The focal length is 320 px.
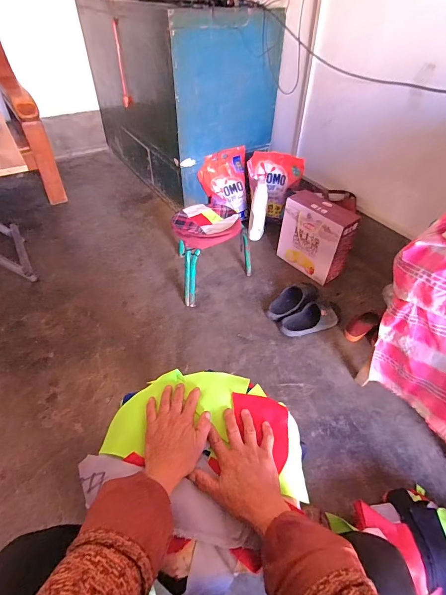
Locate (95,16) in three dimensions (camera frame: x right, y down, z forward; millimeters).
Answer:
(-652, -1440, 1619)

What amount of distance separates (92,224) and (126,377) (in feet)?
3.265

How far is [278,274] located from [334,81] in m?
0.828

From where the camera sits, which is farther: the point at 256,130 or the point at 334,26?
the point at 256,130

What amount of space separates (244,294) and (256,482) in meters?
0.977

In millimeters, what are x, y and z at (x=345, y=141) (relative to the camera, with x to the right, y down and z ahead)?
(545, -690, 1401)

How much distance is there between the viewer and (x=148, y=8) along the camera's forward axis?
133.1 centimetres

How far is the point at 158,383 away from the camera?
58.4 cm

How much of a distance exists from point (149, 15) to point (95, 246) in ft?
3.361

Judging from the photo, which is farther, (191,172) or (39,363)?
(191,172)

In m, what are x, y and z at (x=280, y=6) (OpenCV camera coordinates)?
(0.232, -1.176, 1.277)

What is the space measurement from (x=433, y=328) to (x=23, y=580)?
90.3 cm

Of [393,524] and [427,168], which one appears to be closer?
[393,524]

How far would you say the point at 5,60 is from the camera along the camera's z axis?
1.696 metres

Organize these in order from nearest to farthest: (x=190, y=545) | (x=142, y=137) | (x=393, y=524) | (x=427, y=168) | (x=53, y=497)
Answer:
(x=190, y=545) < (x=393, y=524) < (x=53, y=497) < (x=427, y=168) < (x=142, y=137)

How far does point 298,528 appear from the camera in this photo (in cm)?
37.0

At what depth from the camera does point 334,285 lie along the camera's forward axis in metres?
1.378

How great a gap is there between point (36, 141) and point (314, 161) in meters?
1.394

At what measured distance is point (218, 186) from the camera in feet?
5.281

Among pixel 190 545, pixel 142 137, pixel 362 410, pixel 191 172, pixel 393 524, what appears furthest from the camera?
pixel 142 137

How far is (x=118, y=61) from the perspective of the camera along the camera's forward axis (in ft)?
5.326

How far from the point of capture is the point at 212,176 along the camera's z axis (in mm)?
1593

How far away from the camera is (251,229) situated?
1.577 meters
